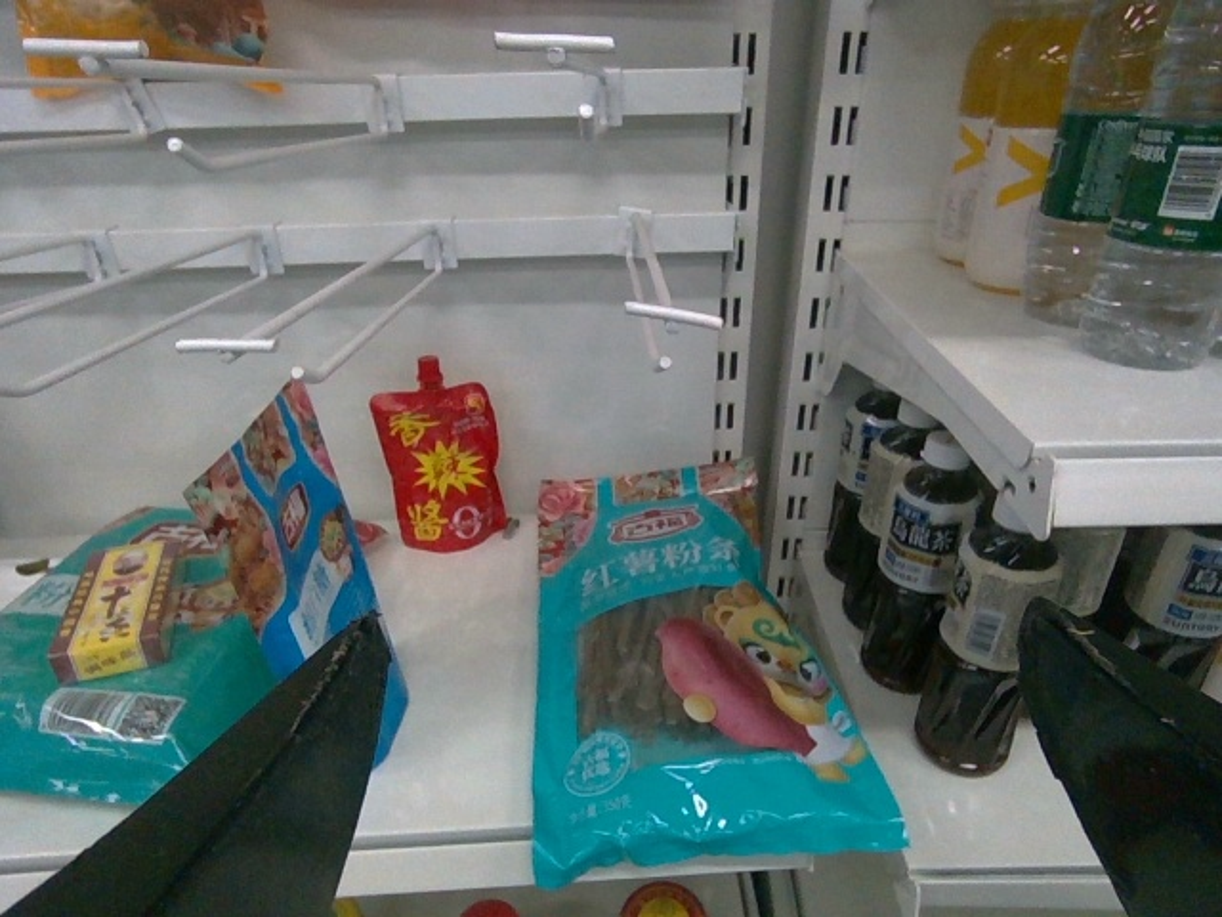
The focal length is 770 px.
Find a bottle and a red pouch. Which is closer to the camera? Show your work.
Bottle: pixel (1152, 300), depth ≈ 38.1 cm
Red pouch: pixel (440, 440), depth ≈ 63.5 cm
Comparison: 38.1 < 63.5
Closer: bottle
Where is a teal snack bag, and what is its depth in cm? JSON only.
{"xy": [697, 734], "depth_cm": 44.0}
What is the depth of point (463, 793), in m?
0.456
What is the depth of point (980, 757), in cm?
51.6
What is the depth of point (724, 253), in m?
0.636
